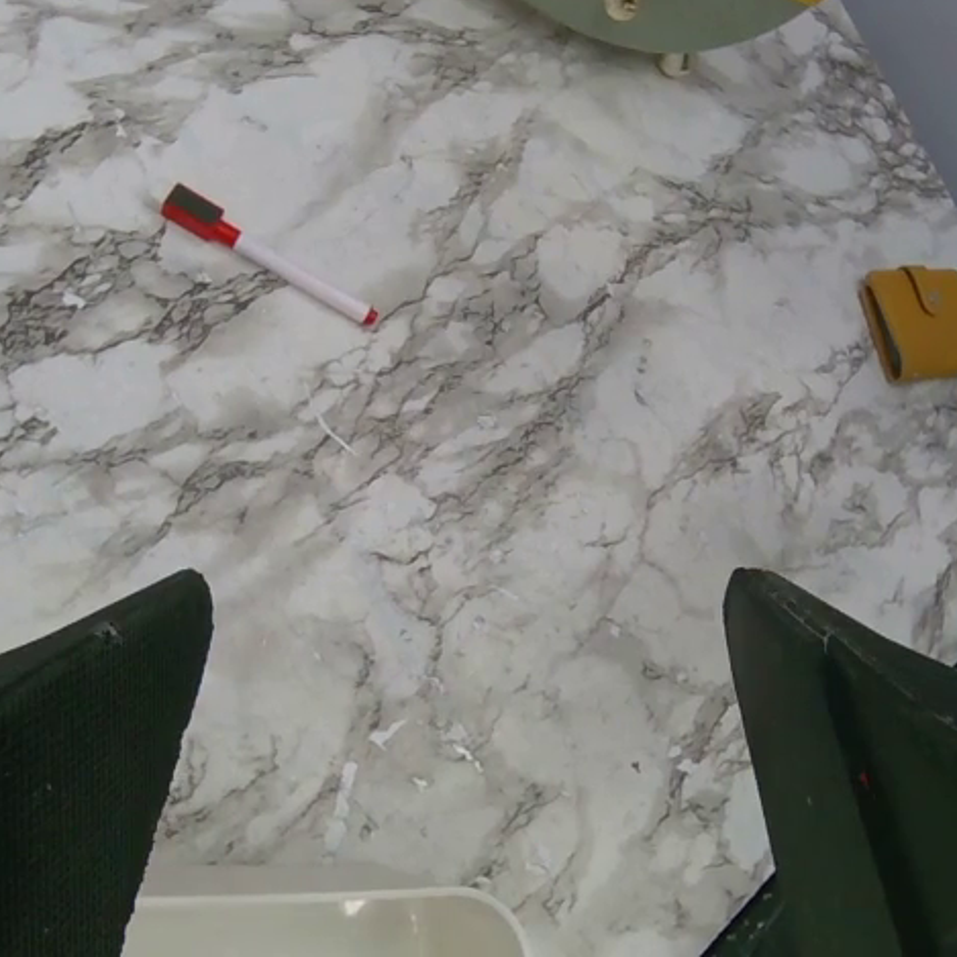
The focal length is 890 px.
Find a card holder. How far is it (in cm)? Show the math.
Location: (925, 321)
Edges: (910, 265), (940, 378)
Size in pixels = sqrt((940 - 910)^2 + (378 - 265)^2) = 117 px
Physical size ≈ 8.3 cm
Depth = focal length * physical size / size in pixels = 890 * 8.3 / 117 = 63.1 cm
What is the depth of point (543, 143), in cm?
51.0
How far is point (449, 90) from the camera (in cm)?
48.7
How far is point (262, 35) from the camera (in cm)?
44.0
